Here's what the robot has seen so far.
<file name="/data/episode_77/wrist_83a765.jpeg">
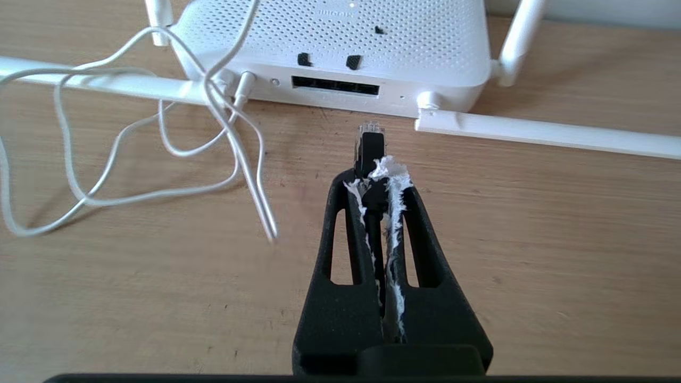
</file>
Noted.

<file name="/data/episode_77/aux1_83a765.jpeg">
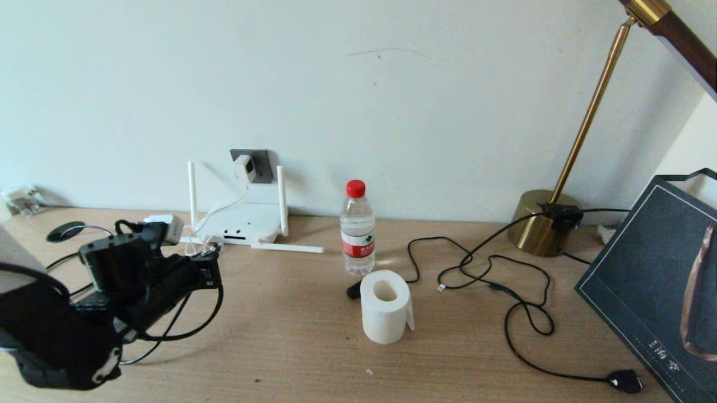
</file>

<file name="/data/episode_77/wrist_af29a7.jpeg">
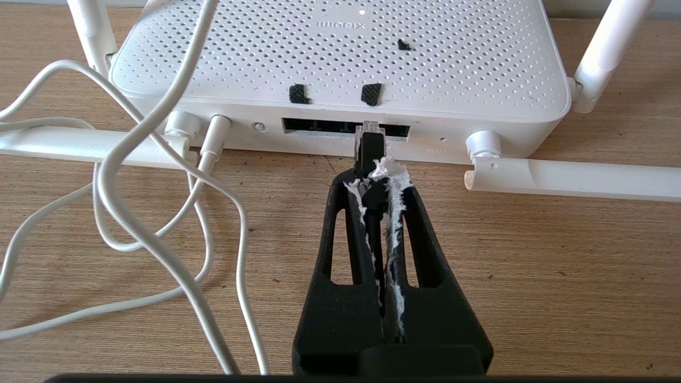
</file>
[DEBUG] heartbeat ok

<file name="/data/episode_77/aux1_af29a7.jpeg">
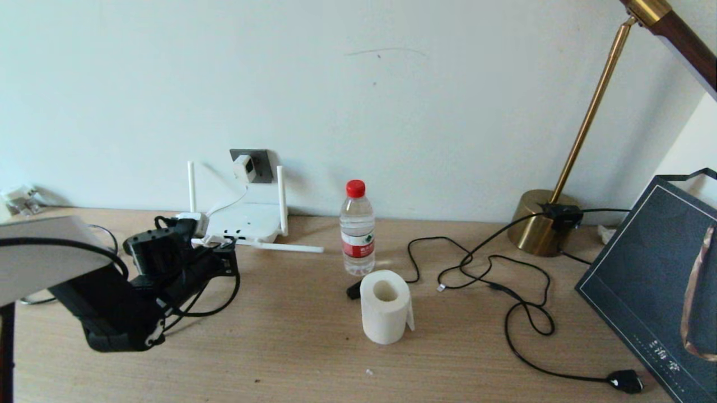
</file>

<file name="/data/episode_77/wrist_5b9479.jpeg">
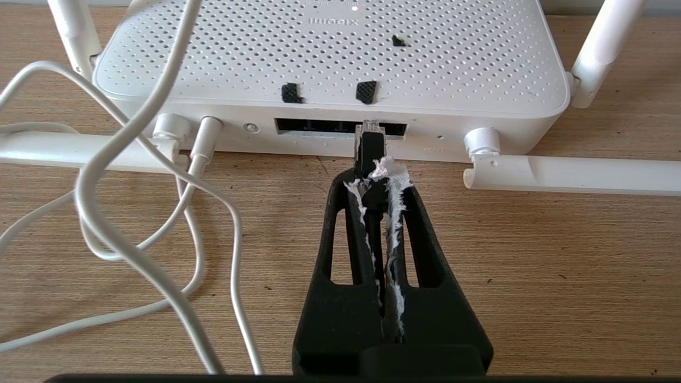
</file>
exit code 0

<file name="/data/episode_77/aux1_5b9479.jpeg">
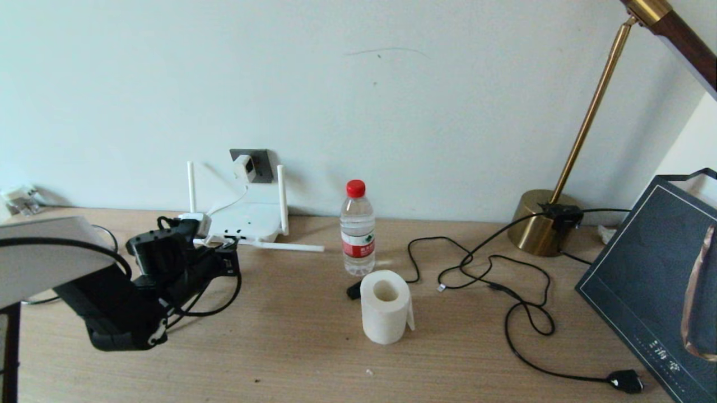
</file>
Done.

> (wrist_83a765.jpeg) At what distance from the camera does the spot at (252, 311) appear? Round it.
0.18 meters
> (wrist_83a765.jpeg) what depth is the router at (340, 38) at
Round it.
0.22 meters
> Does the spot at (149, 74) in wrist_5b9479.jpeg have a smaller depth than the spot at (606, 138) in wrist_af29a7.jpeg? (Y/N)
Y
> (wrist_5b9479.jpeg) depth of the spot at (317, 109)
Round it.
0.13 meters
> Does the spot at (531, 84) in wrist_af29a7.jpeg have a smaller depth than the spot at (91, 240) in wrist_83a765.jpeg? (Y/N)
Y
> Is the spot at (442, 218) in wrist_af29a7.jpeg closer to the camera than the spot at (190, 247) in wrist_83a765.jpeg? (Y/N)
Y
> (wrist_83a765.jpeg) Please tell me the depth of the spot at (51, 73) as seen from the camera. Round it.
0.21 meters
